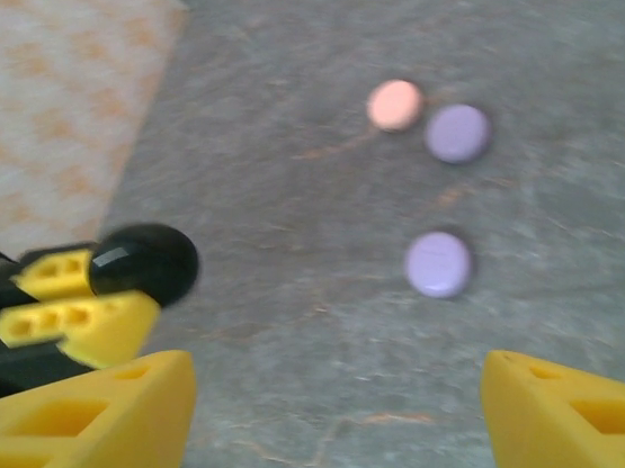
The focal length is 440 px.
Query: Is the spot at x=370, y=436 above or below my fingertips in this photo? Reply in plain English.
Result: In the photo, the spot at x=370, y=436 is below the fingertips.
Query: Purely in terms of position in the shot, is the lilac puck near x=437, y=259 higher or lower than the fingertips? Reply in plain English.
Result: In the shot, the lilac puck near x=437, y=259 appears higher than the fingertips.
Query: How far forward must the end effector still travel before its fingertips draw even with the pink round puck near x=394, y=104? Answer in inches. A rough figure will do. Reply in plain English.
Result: The pink round puck near x=394, y=104 is 13 inches ahead.
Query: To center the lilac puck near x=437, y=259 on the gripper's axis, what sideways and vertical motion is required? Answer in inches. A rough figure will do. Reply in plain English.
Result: Shift 3 inches to the right and 4 inches down.
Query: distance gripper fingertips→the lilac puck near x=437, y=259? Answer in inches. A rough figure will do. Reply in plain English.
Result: It measures 10 inches.
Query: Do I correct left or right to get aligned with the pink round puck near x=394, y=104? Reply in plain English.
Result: Right, that's it.
